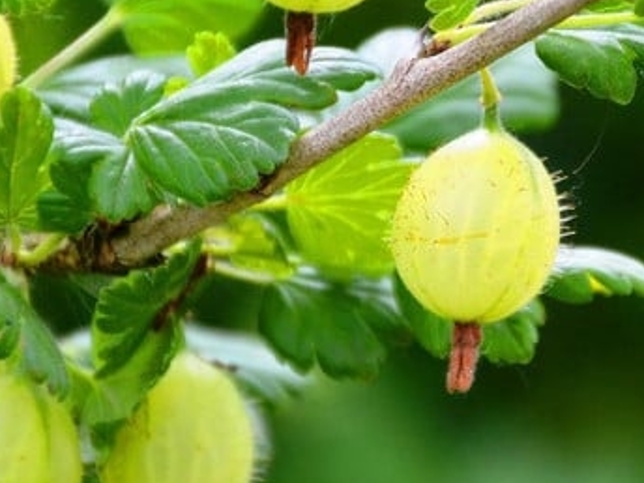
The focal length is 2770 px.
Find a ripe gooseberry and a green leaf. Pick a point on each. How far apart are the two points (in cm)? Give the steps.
Ripe gooseberry: pixel (474, 234), depth: about 29.6 cm
Green leaf: pixel (201, 130), depth: about 30.7 cm
Offset in the image plane: about 3.2 cm
Depth offset = 30.7 - 29.6 = 1.1 cm
Distance = sqrt(offset in the image plane^2 + depth offset^2) = sqrt(3.2^2 + 1.1^2) = 3.4 cm
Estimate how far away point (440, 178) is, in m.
0.30
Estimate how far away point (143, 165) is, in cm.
30.6
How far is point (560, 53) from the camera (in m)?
0.31
